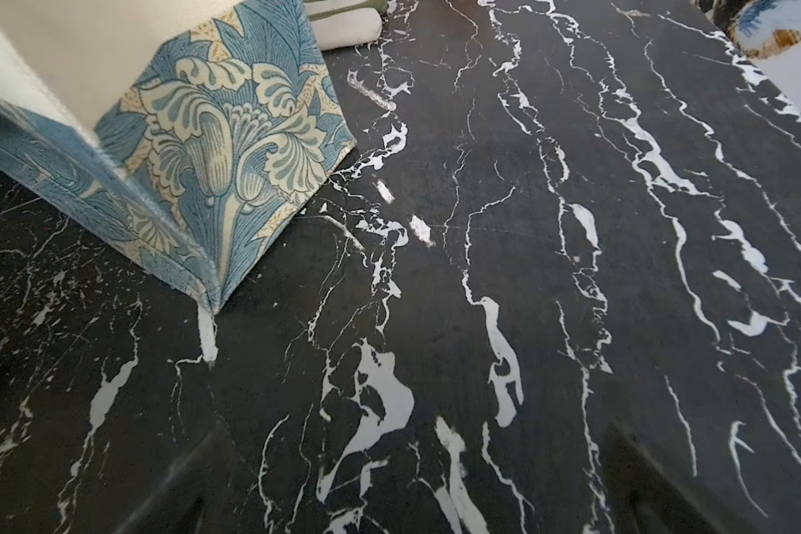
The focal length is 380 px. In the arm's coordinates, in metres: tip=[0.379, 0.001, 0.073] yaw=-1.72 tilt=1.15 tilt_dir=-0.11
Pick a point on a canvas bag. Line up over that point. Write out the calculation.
Canvas bag: at (101, 38)
Going straight down, the gripper lands at: (435, 477)
Error right in the image ≈ -0.096 m
Error up in the image ≈ 0.094 m
Image right, in the arm's axes = (cos(yaw), sin(yaw)) = (cos(-1.72), sin(-1.72)) = (-0.149, -0.989)
Image up, in the arm's axes = (-sin(yaw), cos(yaw)) = (0.989, -0.149)
Move = error right × image right + error up × image up = -0.096 × (-0.149, -0.989) + 0.094 × (0.989, -0.149) = (0.107, 0.081) m
Goal = tip + move = (0.379, 0.001) + (0.107, 0.081) = (0.486, 0.082) m
Length of the move = √(0.107² + 0.081²) = 0.134 m
Lined up before the move (within 0.02 m)? 0.134 ≥ 0.02, so no
